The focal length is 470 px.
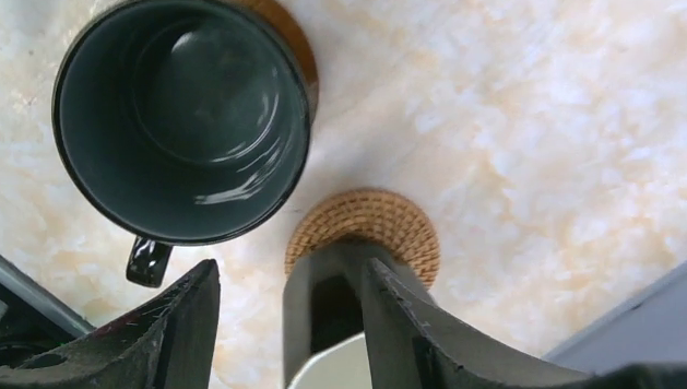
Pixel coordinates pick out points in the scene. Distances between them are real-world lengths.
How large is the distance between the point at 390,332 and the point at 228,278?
21.2 centimetres

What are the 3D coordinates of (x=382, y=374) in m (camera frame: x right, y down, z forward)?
(0.009, 0.042, 0.110)

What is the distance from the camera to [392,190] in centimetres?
29.1

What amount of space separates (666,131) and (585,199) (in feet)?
0.20

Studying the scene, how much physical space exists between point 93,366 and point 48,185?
230 mm

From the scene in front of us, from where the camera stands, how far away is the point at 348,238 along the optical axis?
28.9 cm

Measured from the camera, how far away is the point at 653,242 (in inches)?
13.39

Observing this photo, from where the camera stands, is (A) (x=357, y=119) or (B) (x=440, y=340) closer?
(B) (x=440, y=340)

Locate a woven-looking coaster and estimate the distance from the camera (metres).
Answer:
[369, 226], 0.290 metres

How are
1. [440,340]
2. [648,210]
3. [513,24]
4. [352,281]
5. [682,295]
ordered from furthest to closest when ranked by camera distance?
[682,295] → [648,210] → [513,24] → [352,281] → [440,340]

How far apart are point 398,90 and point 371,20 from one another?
0.04 m

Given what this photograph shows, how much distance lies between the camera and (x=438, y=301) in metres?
0.33

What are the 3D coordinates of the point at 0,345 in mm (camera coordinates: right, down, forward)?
(-209, 92, 266)

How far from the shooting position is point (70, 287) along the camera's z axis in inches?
10.93

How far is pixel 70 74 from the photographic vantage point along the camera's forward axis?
0.15 meters

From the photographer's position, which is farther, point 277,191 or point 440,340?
point 277,191

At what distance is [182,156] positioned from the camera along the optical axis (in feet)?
0.82

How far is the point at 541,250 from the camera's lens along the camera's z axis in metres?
0.33
